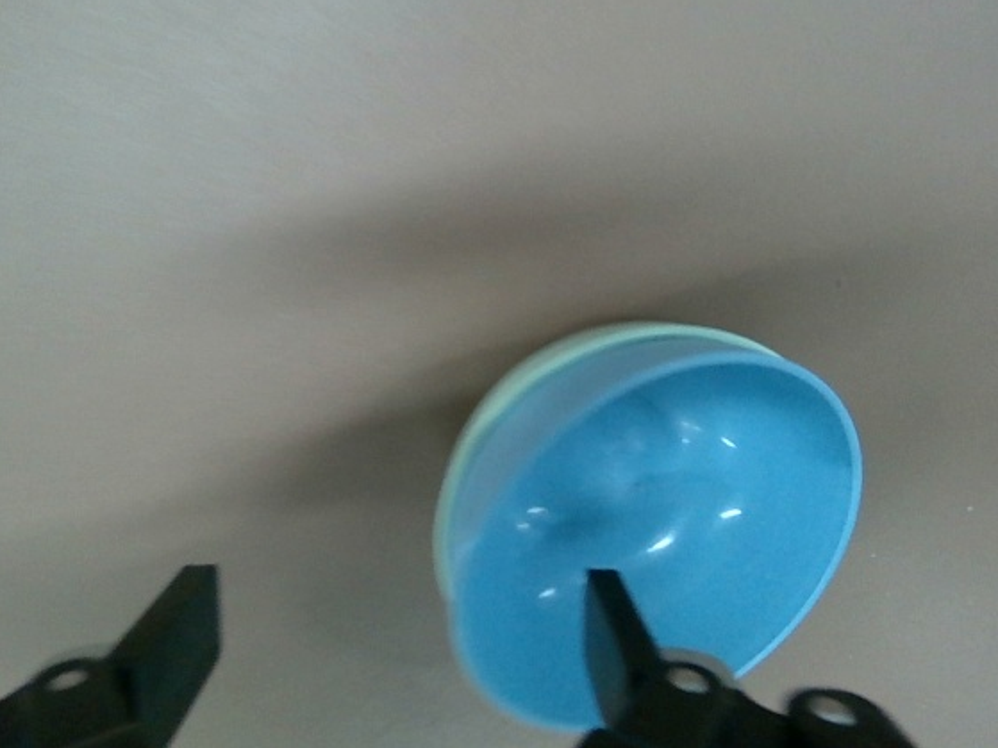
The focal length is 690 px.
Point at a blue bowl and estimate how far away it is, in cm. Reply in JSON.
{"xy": [681, 511], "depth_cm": 25.5}
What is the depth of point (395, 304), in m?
0.25
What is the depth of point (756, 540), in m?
0.24
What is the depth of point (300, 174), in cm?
23.0
